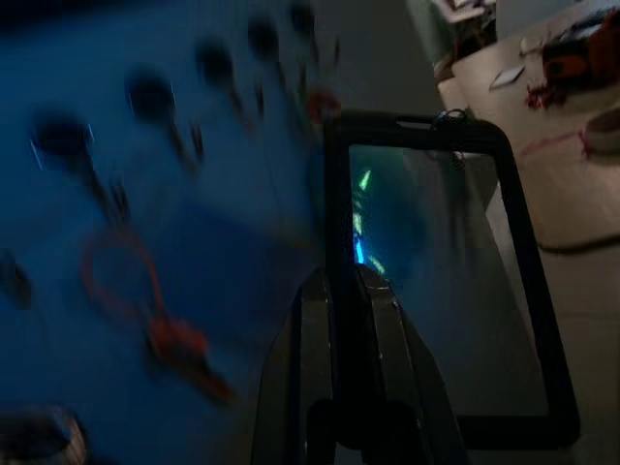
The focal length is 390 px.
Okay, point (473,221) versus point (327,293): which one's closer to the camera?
Should be point (327,293).
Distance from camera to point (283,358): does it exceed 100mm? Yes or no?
No
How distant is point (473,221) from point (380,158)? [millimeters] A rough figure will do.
Straight line: 37mm.
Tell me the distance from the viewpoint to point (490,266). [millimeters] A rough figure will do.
That's 124mm.
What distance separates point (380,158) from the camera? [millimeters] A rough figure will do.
Around 124mm.
